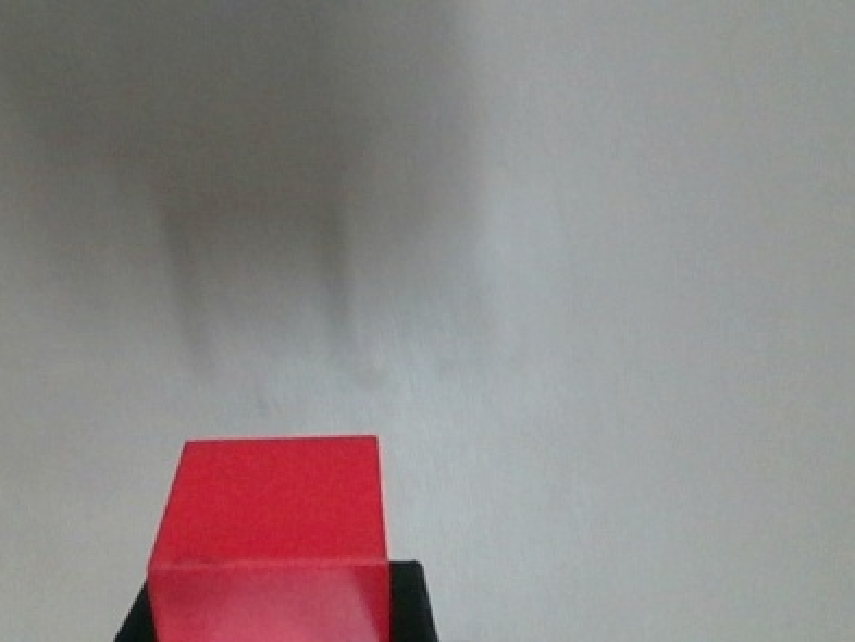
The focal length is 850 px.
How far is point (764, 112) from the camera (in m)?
0.247
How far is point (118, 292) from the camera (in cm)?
25.6
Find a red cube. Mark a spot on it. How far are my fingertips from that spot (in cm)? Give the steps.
Where the fingertips would meet: at (287, 606), depth ≈ 16.4 cm
Red cube: at (266, 566), depth ≈ 12.7 cm
Ahead = object depth - fingertip depth = 12.7 - 16.4 = -3.7 cm
Right of the fingertips ≈ -0.1 cm
Down from the fingertips ≈ -1.9 cm
Total distance = √(ahead² + right² + down²) = √((-3.7)² + (-0.1)² + (-1.9)²) = 4.2 cm
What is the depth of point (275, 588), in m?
0.127
